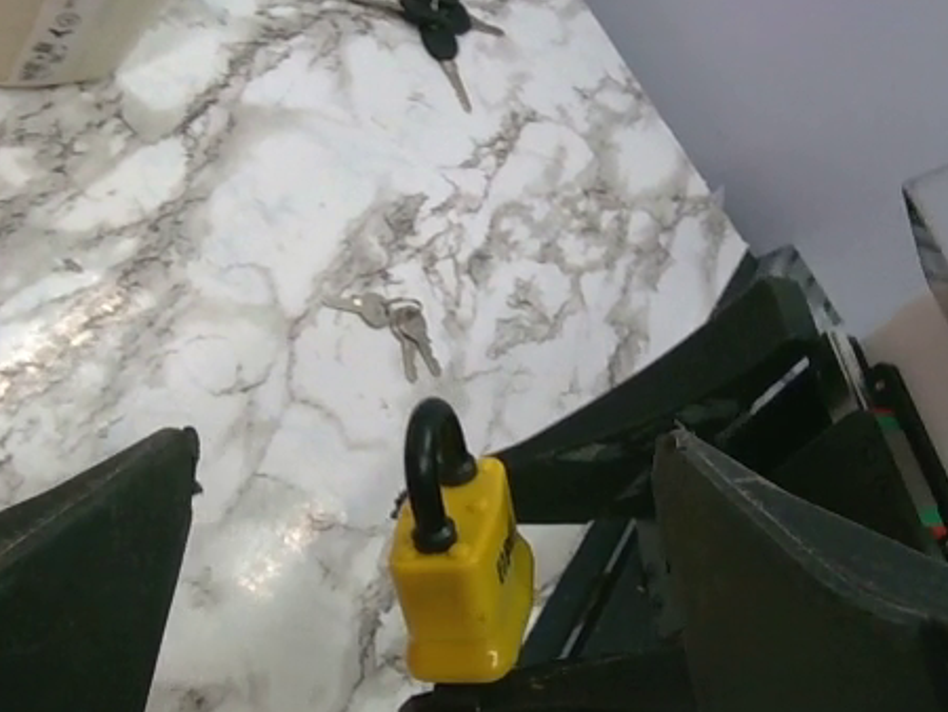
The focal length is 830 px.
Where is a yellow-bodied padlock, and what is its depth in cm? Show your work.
Pixel: (460, 559)
Endpoints: (461, 432), (461, 681)
Size in pixels = 681 − 432 = 249 px
True size ≈ 5.9 cm
Depth = focal length × true size / size in pixels = 830 × 5.9 / 249 = 19.7 cm
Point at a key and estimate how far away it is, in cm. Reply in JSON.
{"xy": [371, 306], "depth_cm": 42.7}
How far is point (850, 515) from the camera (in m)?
0.18
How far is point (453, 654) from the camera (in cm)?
19.2
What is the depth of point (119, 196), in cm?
35.5
